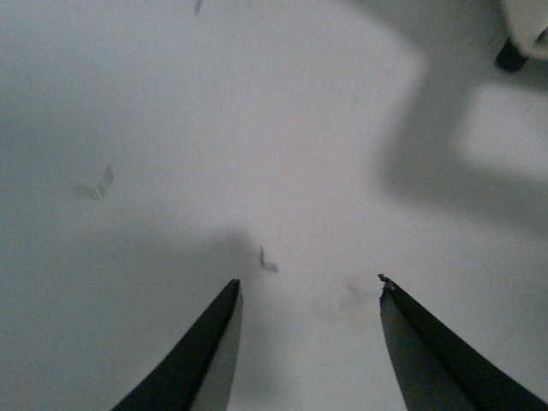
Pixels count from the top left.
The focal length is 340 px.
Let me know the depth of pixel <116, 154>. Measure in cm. 17.8
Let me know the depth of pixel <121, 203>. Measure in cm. 16.7
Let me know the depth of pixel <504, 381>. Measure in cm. 6.5
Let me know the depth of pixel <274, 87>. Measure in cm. 21.3
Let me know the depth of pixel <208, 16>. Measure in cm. 23.9
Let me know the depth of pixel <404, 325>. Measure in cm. 8.5
